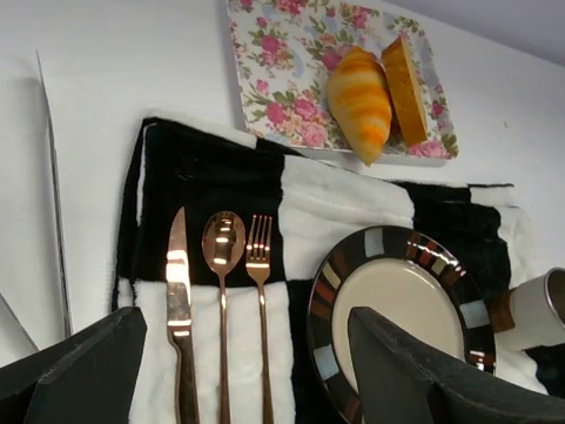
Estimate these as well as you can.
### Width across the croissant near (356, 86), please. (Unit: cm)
My estimate is 6.3 cm.

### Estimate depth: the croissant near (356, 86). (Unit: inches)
The depth is 19.5 in.

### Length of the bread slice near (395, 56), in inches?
Best guess, 4.4 in.

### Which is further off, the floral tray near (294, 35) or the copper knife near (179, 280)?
The floral tray is more distant.

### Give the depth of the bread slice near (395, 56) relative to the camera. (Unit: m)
Depth: 0.489 m.

